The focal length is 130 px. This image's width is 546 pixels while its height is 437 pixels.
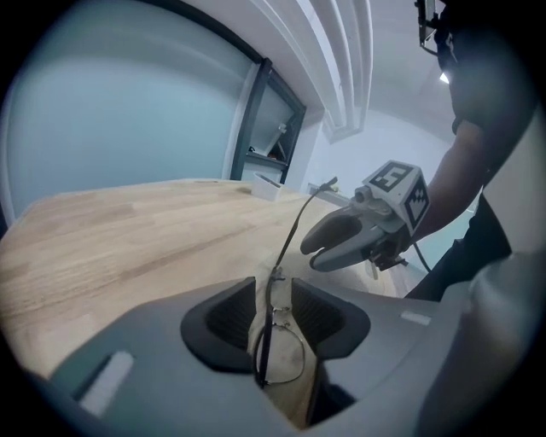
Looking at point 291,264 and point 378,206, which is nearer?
point 378,206

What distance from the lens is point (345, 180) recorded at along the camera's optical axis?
2.29m

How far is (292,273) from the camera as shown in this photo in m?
0.19

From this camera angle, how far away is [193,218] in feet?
0.82

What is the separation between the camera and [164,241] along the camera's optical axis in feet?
0.55

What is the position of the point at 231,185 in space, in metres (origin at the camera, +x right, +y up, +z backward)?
(-0.199, 0.154, -0.608)

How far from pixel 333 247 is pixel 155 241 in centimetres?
26.1

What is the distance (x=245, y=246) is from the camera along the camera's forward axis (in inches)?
8.80

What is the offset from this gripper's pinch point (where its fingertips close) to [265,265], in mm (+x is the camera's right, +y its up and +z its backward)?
(-18, -23, -85)

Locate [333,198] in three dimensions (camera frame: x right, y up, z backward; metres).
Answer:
(1.192, 0.360, -2.364)

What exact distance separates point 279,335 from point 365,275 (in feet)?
0.74

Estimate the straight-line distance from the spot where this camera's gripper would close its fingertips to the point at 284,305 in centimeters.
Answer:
6.2

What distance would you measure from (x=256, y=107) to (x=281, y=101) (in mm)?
650

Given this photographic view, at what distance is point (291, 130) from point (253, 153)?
2.980 feet

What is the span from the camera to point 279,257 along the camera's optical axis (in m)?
0.22

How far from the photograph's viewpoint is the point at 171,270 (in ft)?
0.43

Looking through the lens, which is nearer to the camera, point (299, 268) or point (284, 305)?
point (284, 305)

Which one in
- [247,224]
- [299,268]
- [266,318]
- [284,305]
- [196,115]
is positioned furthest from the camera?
[196,115]

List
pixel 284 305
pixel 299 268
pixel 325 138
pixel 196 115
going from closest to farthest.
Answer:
pixel 284 305 < pixel 299 268 < pixel 196 115 < pixel 325 138

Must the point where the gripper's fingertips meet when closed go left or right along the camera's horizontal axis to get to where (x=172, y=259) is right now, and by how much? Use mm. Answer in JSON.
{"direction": "left", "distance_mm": 144}

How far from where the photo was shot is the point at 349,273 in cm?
22.5

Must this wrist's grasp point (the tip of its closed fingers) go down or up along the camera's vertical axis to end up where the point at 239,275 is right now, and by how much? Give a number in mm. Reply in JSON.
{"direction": "down", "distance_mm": 26}

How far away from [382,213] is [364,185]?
2.34 inches

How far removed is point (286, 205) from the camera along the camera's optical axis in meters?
0.54

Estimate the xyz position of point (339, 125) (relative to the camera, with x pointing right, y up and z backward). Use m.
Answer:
(1.339, 1.822, -2.086)

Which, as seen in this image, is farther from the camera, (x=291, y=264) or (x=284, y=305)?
(x=291, y=264)

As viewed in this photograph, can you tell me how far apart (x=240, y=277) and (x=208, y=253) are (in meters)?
0.06
